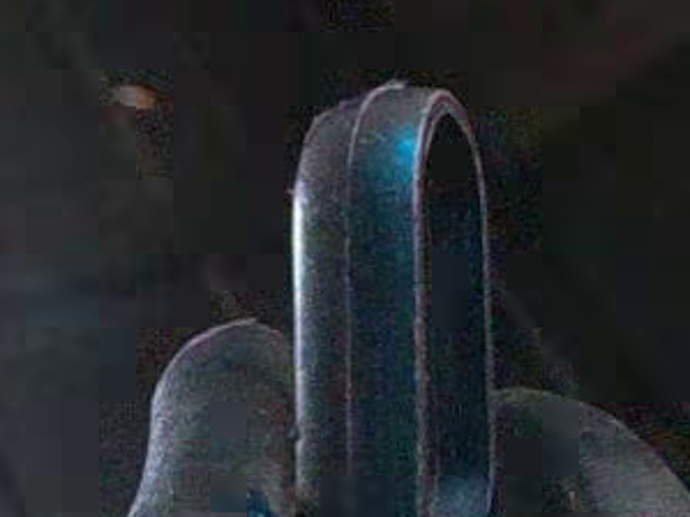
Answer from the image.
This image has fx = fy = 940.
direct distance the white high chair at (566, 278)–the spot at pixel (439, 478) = no white high chair in view
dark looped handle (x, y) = (384, 271)
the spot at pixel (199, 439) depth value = 0.074 m
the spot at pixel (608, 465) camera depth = 0.076 m
